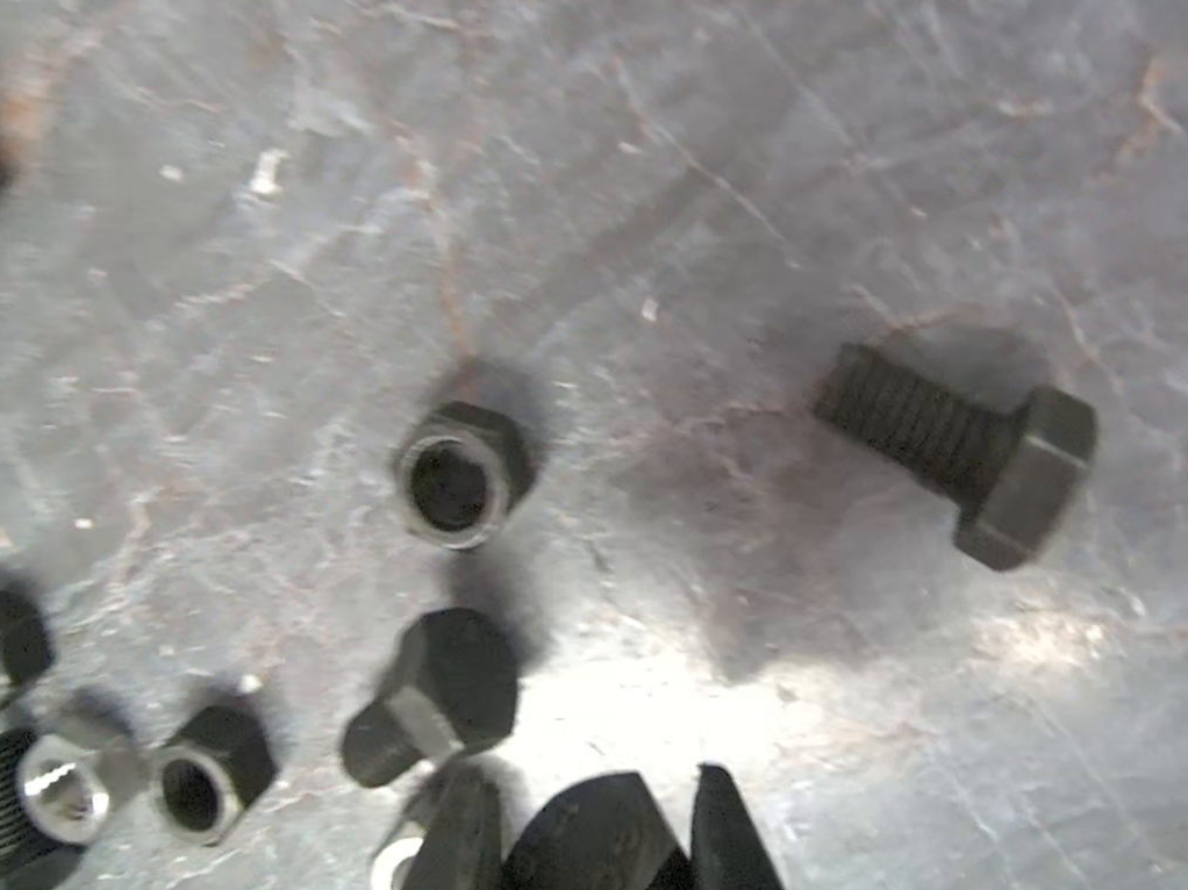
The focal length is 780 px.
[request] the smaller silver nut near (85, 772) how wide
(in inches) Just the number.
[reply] 1.0
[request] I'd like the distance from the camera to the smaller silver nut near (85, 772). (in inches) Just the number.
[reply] 6.3
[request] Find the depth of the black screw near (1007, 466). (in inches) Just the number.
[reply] 3.9
